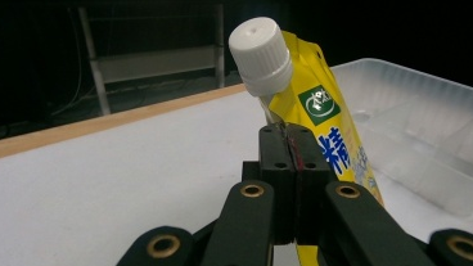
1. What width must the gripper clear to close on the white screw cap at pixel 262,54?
2.3 cm
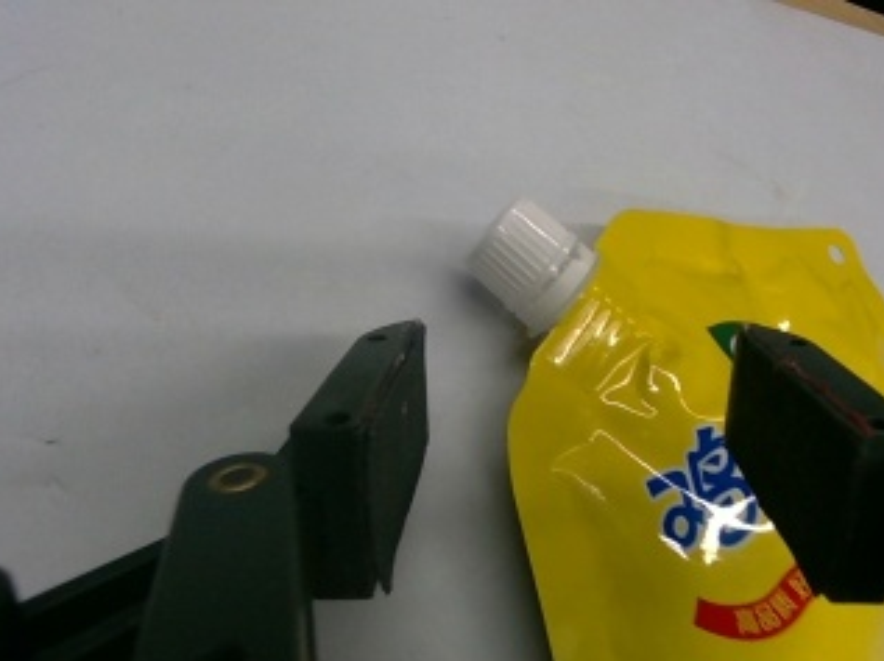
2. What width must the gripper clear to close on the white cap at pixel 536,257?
2.2 cm
